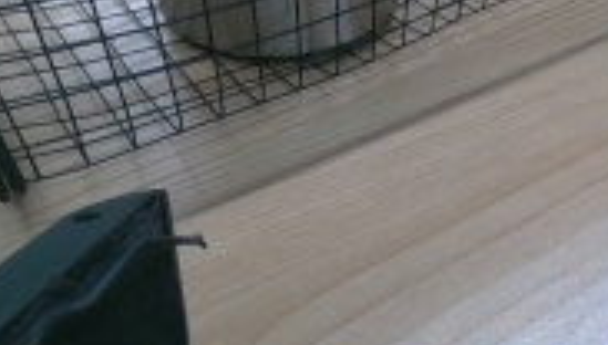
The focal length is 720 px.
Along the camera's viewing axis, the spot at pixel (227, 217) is 203mm out.
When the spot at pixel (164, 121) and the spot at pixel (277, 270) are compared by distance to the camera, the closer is the spot at pixel (277, 270).
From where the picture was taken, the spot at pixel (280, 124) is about 229mm away.
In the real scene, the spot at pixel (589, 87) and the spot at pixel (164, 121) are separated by 136mm, point to point.
